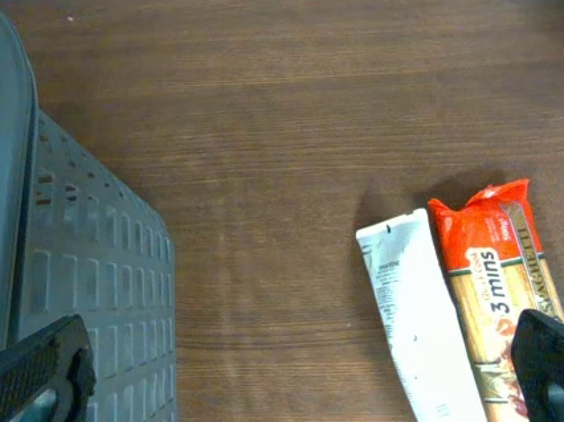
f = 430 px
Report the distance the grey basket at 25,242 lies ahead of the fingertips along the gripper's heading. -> Approximately 2.1 inches
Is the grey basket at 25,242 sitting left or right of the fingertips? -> Left
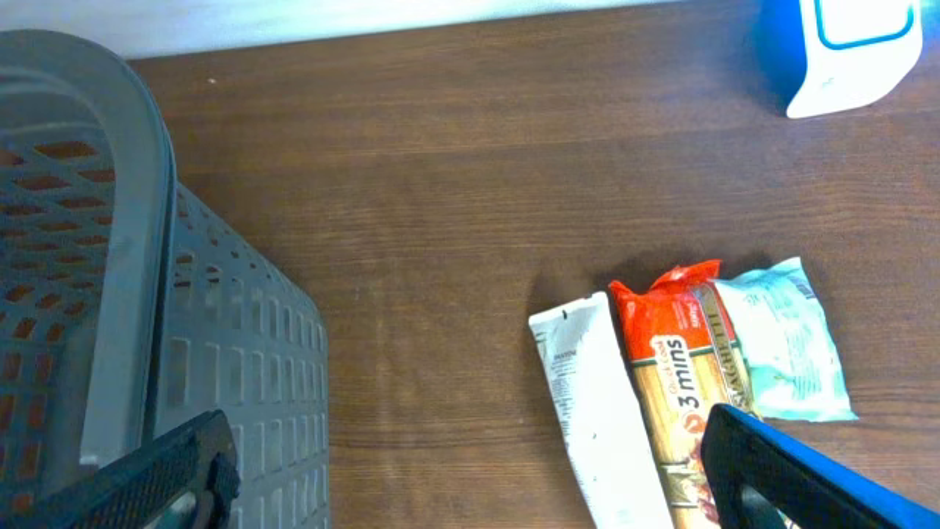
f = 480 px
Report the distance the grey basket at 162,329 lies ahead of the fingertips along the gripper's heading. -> Approximately 2.1 inches
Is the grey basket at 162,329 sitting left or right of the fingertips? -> Left
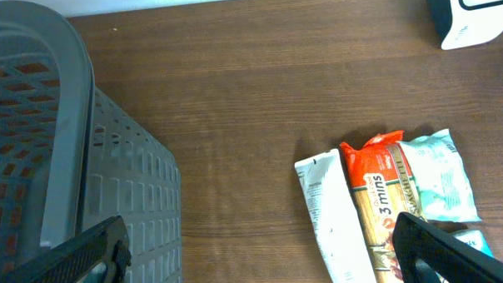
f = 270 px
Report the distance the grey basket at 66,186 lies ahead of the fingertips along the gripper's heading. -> Approximately 1.6 inches
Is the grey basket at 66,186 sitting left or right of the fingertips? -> Left
